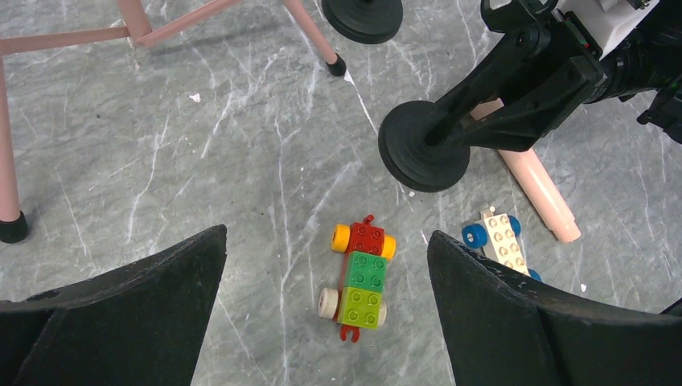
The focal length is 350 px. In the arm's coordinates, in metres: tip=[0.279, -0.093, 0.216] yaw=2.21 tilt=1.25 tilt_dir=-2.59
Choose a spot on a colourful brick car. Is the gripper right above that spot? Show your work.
Colourful brick car: at (351, 305)
Where the gripper would land: (283, 283)
Gap right in the picture ≈ 0.057 m
Gap up in the picture ≈ -0.021 m
Picture right, in the arm's axes = (cos(yaw), sin(yaw)) = (cos(2.21), sin(2.21)) = (-0.597, 0.803)
Picture up, in the arm's axes = (-sin(yaw), cos(yaw)) = (-0.803, -0.597)
Move = gap right * picture right + gap up * picture up = 0.057 * (-0.597, 0.803) + (-0.021) * (-0.803, -0.597) = (-0.017, 0.058) m
Target = tip + move = (0.279, -0.093) + (-0.017, 0.058) = (0.262, -0.035) m
Length of the move = sqrt((-0.017)^2 + 0.058^2) = 0.060 m
Lined up (within 0.02 m)? 0.060 >= 0.02, so no
